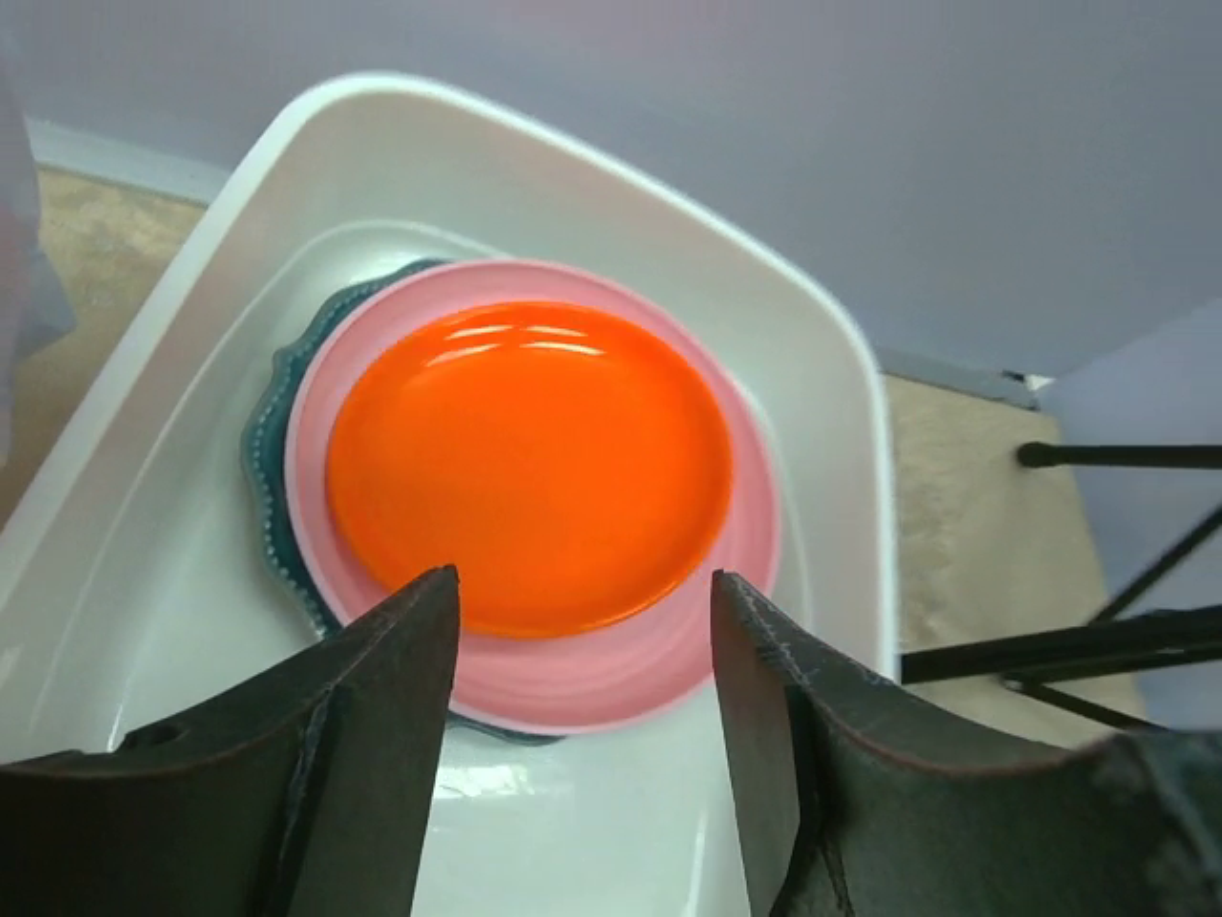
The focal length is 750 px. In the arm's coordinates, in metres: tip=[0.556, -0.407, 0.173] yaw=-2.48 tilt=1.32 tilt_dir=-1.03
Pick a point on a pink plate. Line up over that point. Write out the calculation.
Pink plate: at (600, 679)
Spot straight below the gripper: (434, 685)
Offset right in the picture ≈ 0.059 m
Offset up in the picture ≈ 0.006 m
Picture right, in the arm's axes = (cos(yaw), sin(yaw)) = (cos(-2.48), sin(-2.48)) = (-0.789, -0.614)
Picture up, in the arm's axes = (-sin(yaw), cos(yaw)) = (0.614, -0.789)
Move = offset right · picture right + offset up · picture up = 0.059 · (-0.789, -0.614) + 0.006 · (0.614, -0.789) = (-0.043, -0.041) m
Target = tip + move = (0.556, -0.407) + (-0.043, -0.041) = (0.513, -0.448) m
Length of the move = √((-0.043)² + (-0.041)²) = 0.059 m
Lined up before the move (within 0.02 m)? 0.059 ≥ 0.02, so no
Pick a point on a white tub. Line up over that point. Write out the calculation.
White tub: at (142, 606)
Spot straight below the gripper: (434, 685)
Offset right in the picture ≈ -0.094 m
Offset up in the picture ≈ 0.023 m
Picture right, in the arm's axes = (cos(yaw), sin(yaw)) = (cos(-2.48), sin(-2.48)) = (-0.789, -0.614)
Picture up, in the arm's axes = (-sin(yaw), cos(yaw)) = (0.614, -0.789)
Move = offset right · picture right + offset up · picture up = -0.094 · (-0.789, -0.614) + 0.023 · (0.614, -0.789) = (0.088, 0.040) m
Target = tip + move = (0.556, -0.407) + (0.088, 0.040) = (0.644, -0.367) m
Length of the move = √(0.088² + 0.040²) = 0.097 m
Lined up before the move (within 0.02 m)? 0.097 ≥ 0.02, so no
